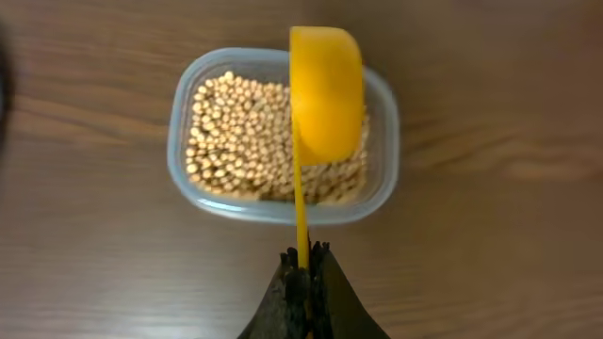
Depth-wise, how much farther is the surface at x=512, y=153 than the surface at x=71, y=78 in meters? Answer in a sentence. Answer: The surface at x=512, y=153 is more remote from the camera than the surface at x=71, y=78 by 0.061 meters.
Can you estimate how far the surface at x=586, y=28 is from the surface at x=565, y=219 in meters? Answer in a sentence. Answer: The 3D distance between the surface at x=565, y=219 and the surface at x=586, y=28 comes to 0.249 meters.
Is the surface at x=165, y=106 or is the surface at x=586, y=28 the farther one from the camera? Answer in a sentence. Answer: Of the surface at x=165, y=106 and the surface at x=586, y=28, the one sitting further away is the surface at x=586, y=28.
